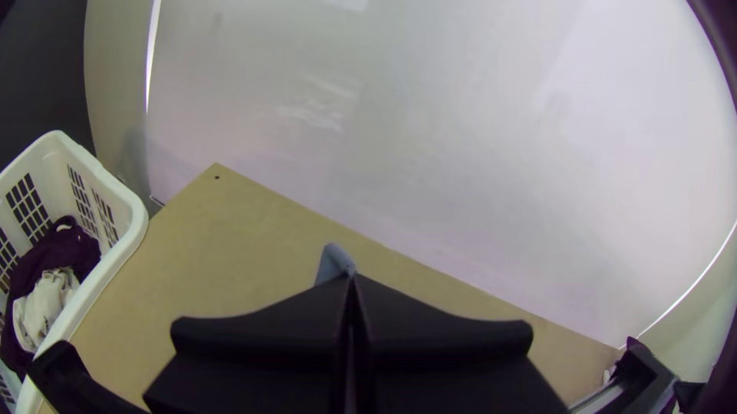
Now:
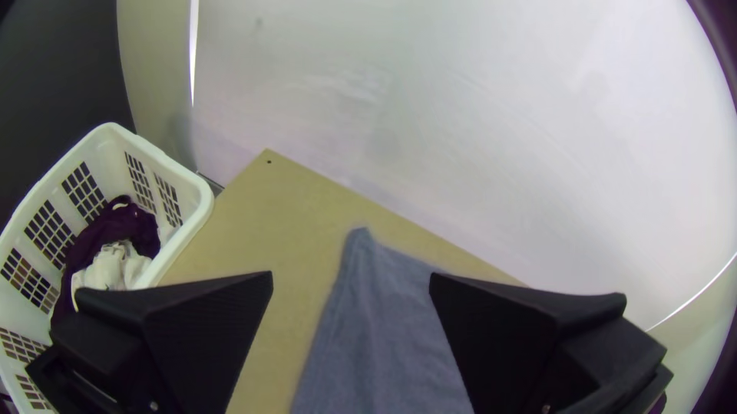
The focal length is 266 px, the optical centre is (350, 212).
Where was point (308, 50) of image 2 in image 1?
[269, 49]
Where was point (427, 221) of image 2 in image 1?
[405, 247]
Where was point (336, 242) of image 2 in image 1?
[299, 276]
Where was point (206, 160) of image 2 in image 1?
[160, 184]
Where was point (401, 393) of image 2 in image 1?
out of view
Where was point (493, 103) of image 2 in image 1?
[481, 105]
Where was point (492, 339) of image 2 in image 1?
on the gripper
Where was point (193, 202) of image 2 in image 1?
[126, 224]
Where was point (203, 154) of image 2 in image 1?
[156, 177]
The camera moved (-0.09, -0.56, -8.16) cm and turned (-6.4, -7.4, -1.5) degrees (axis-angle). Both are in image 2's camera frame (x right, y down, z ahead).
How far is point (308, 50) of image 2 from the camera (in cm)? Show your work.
Match in image 1: (269, 49)
Lens distortion: too large to triangulate
Depth by eye ≈ 41.5 cm
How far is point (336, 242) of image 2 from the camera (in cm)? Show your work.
Match in image 1: (299, 276)
Lens distortion: small
Without the rotation = (299, 276) rotated by (6.4, 7.4, 1.5) degrees = (333, 244)
Parallax in x = 333 − 336 = -3 px, too small to triangulate
Depth by eye ≈ 36.9 cm
